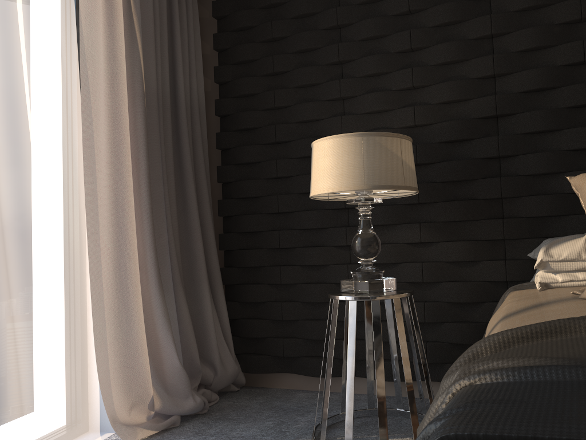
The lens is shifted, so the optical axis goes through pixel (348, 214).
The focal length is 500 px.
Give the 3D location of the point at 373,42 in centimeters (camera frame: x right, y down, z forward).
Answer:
(14, -92, 269)

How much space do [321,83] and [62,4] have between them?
1.26m

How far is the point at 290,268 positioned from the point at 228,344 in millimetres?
557

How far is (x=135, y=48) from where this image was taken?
2.36 metres

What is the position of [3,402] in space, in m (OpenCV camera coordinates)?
(-1.13, 0.61, 1.65)

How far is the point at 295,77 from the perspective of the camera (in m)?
2.82

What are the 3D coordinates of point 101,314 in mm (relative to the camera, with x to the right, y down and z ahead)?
(-1040, 418, 2120)

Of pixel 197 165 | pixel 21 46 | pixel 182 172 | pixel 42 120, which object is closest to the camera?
pixel 21 46

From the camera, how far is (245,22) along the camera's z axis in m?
2.93

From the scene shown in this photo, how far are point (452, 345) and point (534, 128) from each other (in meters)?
1.11

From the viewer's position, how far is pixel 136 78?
7.67 feet

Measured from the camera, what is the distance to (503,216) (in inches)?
96.1

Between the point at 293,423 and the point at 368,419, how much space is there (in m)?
0.34

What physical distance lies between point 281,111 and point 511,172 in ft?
4.31

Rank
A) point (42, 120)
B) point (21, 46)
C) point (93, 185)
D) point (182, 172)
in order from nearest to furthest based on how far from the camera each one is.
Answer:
point (21, 46) → point (42, 120) → point (93, 185) → point (182, 172)

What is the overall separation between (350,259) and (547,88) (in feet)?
4.24

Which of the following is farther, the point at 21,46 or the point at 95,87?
the point at 95,87

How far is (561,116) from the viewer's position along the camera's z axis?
7.66ft

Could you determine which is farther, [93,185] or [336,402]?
[336,402]

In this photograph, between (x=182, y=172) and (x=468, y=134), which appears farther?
(x=182, y=172)

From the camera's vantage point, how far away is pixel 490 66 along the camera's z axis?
96.2 inches

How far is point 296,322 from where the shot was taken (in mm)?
2784

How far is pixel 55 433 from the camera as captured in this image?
6.23 ft
